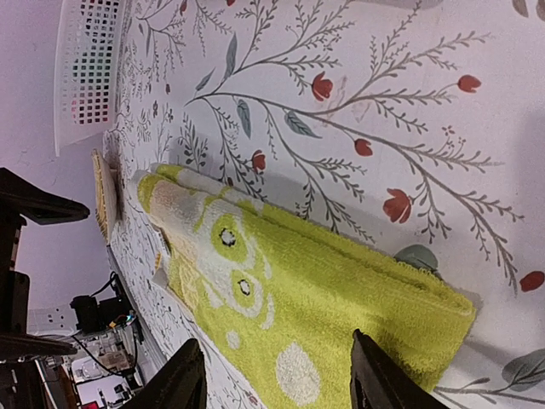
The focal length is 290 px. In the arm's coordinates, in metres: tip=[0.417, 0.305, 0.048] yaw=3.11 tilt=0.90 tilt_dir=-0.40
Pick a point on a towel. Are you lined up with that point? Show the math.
Towel: pixel (278, 289)
Where the gripper would land if lowered straight down: (325, 324)
Error right in the picture ≈ -0.027 m
Error up in the picture ≈ 0.007 m
Picture right, in the arm's axes = (cos(yaw), sin(yaw)) = (cos(3.11), sin(3.11)) = (-1.000, 0.032)
Picture up, in the arm's axes = (-sin(yaw), cos(yaw)) = (-0.032, -1.000)
Move = error right × picture right + error up × picture up = -0.027 × (-1.000, 0.032) + 0.007 × (-0.032, -1.000) = (0.027, -0.008) m
Goal = tip + move = (0.417, 0.305) + (0.027, -0.008) = (0.444, 0.297) m
Distance to move = √(0.027² + (-0.008)²) = 0.028 m
Lined up (within 0.02 m)? 0.028 ≥ 0.02, so no
